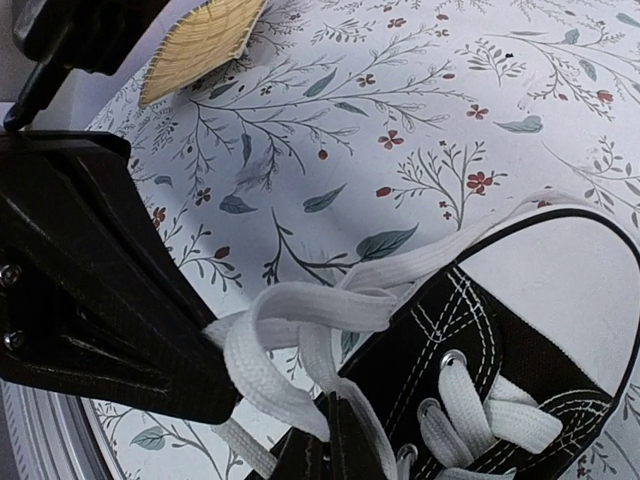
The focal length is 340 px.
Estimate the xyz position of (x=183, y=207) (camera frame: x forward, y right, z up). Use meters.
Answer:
(0.233, -0.100, 0.022)

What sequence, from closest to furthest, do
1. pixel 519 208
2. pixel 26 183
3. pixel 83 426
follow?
1. pixel 26 183
2. pixel 519 208
3. pixel 83 426

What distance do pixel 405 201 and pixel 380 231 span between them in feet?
0.07

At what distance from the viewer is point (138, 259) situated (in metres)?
0.07

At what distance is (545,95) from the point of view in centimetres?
16.1

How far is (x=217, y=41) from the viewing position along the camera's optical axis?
1.123ft

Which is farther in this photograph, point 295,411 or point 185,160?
point 185,160

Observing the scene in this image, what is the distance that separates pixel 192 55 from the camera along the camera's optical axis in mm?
339

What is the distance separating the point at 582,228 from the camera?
90mm

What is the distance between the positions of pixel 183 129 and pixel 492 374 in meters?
0.30

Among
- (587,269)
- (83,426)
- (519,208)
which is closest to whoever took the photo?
(587,269)

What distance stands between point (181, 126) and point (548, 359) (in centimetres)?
31.9

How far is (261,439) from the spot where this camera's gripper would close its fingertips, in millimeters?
70

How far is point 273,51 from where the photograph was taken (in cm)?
28.8

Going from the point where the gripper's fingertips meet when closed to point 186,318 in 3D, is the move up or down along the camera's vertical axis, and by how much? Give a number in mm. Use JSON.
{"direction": "up", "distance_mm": 34}

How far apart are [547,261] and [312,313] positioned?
0.246 ft

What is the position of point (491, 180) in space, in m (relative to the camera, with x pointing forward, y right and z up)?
(0.154, 0.085, 0.029)

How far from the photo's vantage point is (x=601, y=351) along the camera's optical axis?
7.3 cm

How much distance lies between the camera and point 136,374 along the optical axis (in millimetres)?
69

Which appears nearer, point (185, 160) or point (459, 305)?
point (459, 305)

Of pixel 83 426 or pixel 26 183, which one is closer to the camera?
pixel 26 183

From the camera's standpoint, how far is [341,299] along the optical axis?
0.319ft

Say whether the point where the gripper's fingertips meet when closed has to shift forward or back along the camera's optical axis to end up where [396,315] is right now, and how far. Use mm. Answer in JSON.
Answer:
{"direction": "forward", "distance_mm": 23}

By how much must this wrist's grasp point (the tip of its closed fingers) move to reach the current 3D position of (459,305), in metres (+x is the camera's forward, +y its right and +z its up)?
(0.008, 0.043, 0.031)

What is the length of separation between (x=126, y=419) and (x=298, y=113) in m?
0.24

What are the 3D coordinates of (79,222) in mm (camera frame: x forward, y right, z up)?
(62, -53, 3)

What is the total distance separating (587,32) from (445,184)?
7.30 inches
